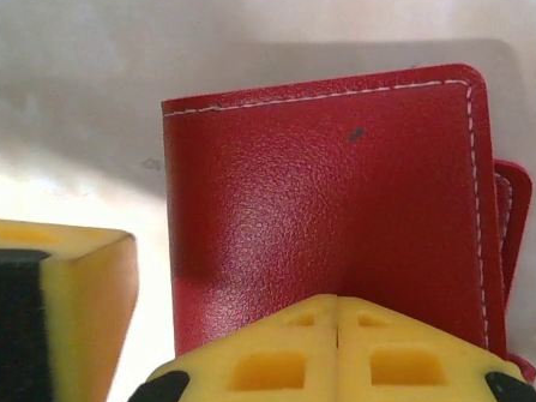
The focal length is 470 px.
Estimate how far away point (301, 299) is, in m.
0.094
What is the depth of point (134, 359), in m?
0.137
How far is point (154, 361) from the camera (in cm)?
13.4
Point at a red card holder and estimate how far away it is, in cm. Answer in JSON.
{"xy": [349, 185], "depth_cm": 8.9}
